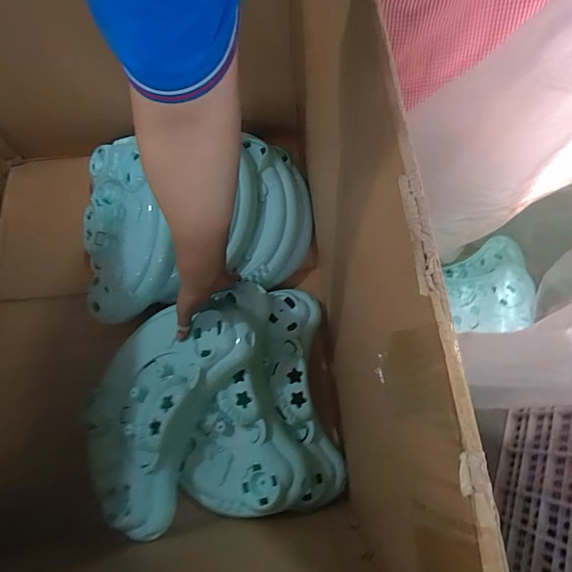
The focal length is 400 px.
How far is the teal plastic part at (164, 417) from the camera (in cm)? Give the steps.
Endpoints: (221, 304), (111, 527)
Real size ≈ 35.0 cm
Size in the image = √((221 - 111)² + (527 - 304)²) = 249 px
Depth = focal length · real size / size in the image = 400 · 35.0 / 249 = 56.2 cm
